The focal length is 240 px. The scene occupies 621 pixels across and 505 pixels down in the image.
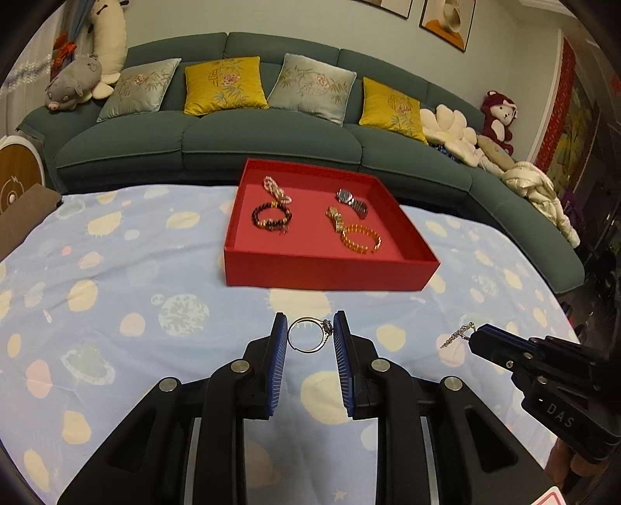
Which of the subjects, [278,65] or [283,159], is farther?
[278,65]

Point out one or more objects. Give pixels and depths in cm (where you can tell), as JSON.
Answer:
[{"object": "dark bead bracelet", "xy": [270, 219]}, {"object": "green sofa", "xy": [271, 136], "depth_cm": 80.1}, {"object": "pink bracelet", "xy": [276, 190]}, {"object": "watch", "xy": [351, 200], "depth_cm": 42.1}, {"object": "gold bangle", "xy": [361, 238]}, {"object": "earring", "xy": [456, 336]}]

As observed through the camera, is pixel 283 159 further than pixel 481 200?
No

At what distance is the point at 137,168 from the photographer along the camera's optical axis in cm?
71.2

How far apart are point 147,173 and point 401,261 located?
0.979 m

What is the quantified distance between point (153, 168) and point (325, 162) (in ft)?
2.235

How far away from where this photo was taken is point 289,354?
20.0 cm

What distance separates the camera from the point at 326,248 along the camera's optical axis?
1.046 ft

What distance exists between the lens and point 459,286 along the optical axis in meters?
0.317

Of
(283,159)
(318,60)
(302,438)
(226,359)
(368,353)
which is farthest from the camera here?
(318,60)

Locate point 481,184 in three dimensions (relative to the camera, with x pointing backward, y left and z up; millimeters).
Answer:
(-1036, -929, 421)

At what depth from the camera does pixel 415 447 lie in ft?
0.141

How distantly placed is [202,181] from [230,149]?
23.2 centimetres

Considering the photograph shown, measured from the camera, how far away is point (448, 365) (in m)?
0.214

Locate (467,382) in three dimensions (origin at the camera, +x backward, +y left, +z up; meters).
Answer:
(-0.199, -0.172, -0.134)

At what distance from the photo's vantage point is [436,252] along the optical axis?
14.66 inches

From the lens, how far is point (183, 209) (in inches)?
12.64

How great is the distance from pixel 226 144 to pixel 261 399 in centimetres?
88.5
